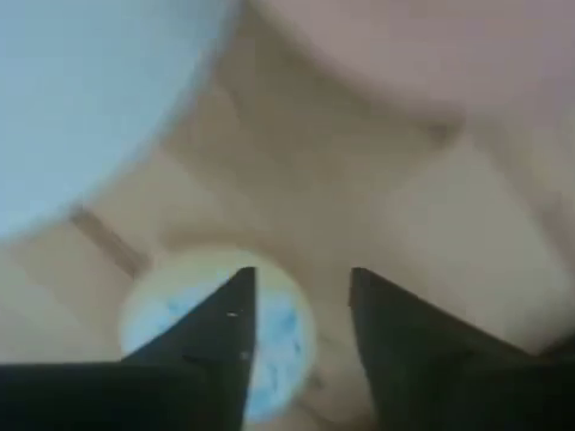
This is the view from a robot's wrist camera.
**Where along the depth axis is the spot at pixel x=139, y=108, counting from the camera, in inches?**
5.7in

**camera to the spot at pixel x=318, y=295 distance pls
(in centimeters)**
17.9cm

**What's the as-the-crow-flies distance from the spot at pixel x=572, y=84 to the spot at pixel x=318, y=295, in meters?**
0.128m

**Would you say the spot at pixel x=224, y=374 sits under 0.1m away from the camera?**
Yes

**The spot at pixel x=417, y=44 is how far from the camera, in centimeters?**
14.0cm

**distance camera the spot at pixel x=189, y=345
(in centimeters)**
6.2cm

